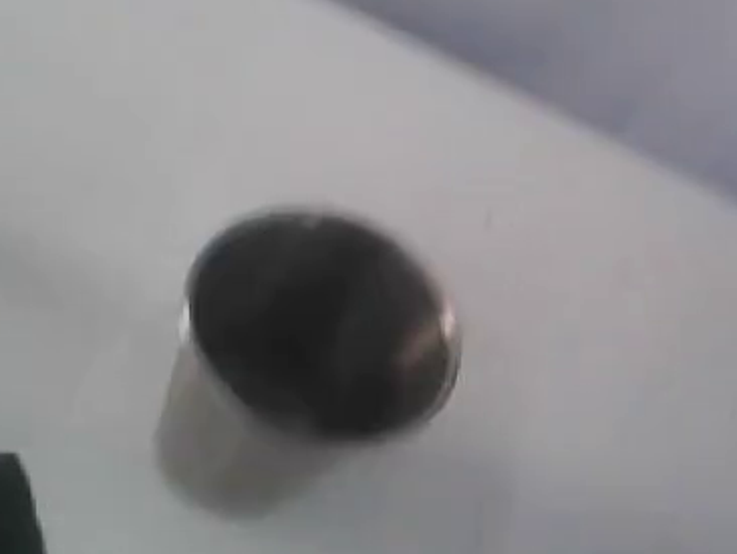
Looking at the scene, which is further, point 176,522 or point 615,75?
point 615,75

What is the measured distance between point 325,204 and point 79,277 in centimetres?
14.9

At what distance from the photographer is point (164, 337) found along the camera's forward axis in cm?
45.2

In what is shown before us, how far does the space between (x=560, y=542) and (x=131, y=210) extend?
0.26 metres

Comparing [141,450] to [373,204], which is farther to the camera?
[373,204]

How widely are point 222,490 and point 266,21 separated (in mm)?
330

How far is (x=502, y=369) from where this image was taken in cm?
52.4

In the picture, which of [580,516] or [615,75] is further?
[615,75]

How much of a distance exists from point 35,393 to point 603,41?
386mm

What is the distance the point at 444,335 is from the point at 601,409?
8.37 inches

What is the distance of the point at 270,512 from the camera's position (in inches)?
16.62

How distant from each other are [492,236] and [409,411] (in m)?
0.26

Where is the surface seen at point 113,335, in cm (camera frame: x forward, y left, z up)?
(44.3, 11.2, -2.6)

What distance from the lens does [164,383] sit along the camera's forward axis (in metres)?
0.44

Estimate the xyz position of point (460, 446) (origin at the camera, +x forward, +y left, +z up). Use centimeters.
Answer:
(48.1, -4.5, -8.2)

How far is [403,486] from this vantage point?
1.491 feet

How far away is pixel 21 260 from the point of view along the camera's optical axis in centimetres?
44.9

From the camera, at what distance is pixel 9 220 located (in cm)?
46.2

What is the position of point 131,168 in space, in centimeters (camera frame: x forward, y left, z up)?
(50.8, 11.9, 5.5)

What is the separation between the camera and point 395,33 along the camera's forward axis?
2.102 feet

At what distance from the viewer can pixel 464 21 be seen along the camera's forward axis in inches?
24.26
